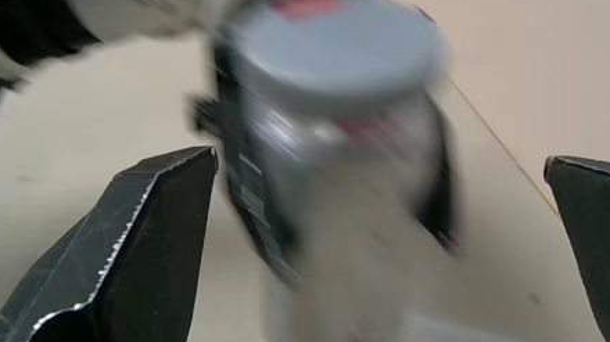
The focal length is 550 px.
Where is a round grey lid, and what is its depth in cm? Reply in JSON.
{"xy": [325, 51], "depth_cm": 12.0}
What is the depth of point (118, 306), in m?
0.062
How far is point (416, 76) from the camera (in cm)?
11.4
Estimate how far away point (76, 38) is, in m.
0.246
